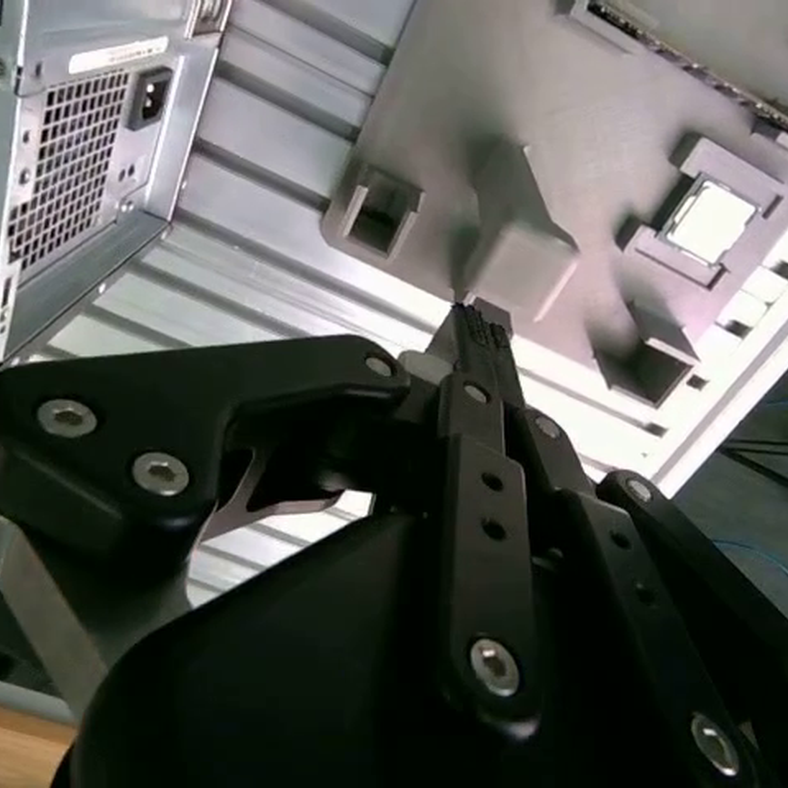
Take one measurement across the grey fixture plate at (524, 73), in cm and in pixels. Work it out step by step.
Physical size ≈ 21.7 cm
Opposite edges: (382, 87), (758, 265)
Size in the image = √((758 - 382)² + (265 - 87)²) = 416 px
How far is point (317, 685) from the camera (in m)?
0.061
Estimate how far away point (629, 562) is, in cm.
9.0
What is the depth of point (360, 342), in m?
0.120
